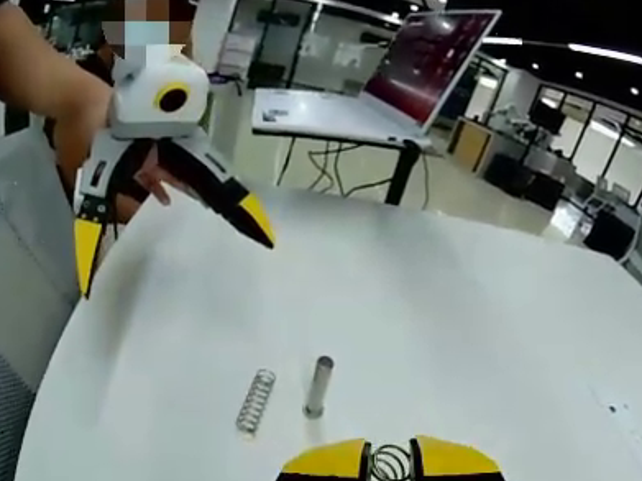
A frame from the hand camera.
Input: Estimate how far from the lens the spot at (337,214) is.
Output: 579mm
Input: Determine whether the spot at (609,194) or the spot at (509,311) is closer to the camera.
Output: the spot at (509,311)
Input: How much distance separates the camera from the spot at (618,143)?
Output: 3758mm
